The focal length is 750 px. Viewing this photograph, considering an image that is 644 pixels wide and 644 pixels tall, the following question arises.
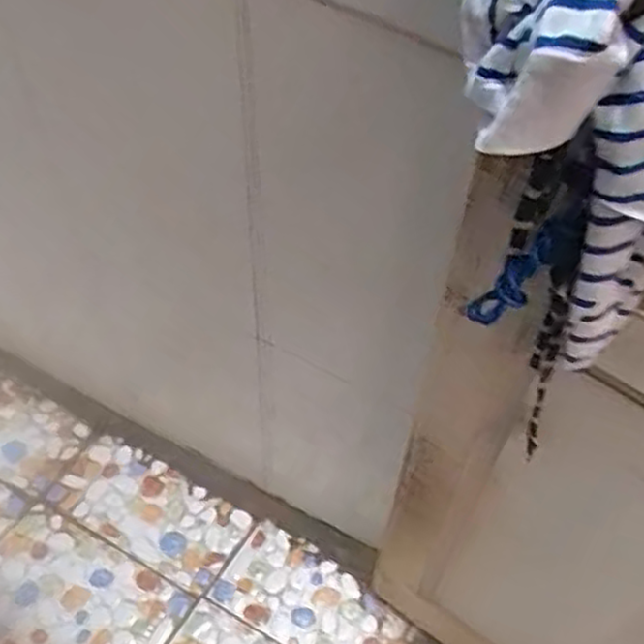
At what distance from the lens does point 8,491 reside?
3.626 feet

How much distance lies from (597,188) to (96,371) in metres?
0.959

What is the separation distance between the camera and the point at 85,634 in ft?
3.264

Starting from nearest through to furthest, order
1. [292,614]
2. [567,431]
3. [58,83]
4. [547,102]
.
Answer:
1. [547,102]
2. [567,431]
3. [58,83]
4. [292,614]

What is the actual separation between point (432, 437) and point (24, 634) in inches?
26.69

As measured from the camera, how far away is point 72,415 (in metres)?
1.179

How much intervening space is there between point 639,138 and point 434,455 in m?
0.404

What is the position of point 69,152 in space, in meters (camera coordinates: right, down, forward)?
(-0.238, -0.156, 0.756)

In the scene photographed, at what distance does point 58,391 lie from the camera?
1218 mm

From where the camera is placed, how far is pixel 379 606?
1.009 metres

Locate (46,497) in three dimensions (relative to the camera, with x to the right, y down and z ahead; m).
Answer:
(-0.405, 0.259, 1.098)

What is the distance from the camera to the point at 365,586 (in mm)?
1026

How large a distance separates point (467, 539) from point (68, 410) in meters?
0.730

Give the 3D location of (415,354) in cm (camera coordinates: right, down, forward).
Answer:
(9.5, 3.4, 75.6)

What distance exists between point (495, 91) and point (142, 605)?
0.886 metres

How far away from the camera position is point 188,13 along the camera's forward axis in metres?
0.579

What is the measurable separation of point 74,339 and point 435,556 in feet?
2.166

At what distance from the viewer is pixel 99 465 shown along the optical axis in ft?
3.731

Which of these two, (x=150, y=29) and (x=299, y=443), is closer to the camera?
(x=150, y=29)

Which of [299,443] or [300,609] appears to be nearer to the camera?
[300,609]

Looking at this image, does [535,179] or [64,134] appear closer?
[535,179]

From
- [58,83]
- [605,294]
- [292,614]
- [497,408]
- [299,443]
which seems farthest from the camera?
[299,443]

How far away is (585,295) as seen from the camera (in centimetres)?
40.2
